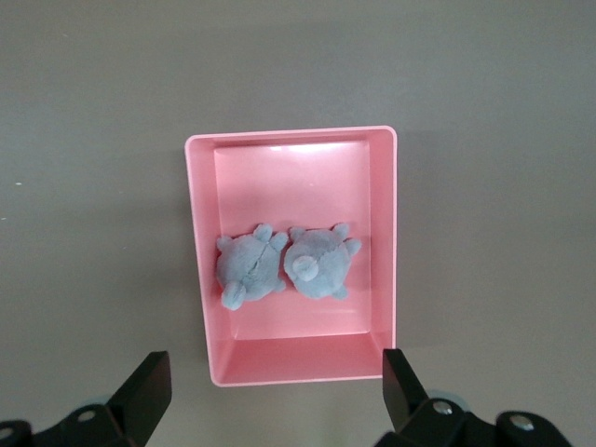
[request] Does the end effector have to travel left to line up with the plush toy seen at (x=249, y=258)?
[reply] Yep.
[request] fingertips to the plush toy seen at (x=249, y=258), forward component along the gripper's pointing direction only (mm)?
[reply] Around 310 millimetres.
